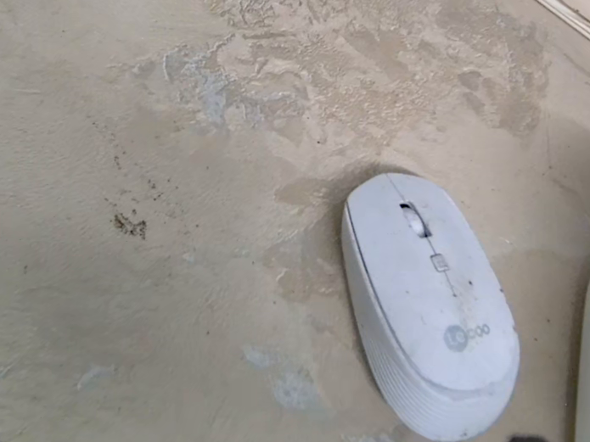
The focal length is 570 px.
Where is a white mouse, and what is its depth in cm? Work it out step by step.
Location: (429, 299)
Opposite edges: (358, 329), (496, 281)
Apparent span = √((496 - 358)² + (329 - 281)²) = 146 px
Real span ≈ 5.7 cm
Distance = focal length · real span / apparent span = 570 · 5.7 / 146 = 22.3 cm
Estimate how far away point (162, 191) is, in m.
0.228
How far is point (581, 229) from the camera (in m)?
0.283
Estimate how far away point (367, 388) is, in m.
0.221
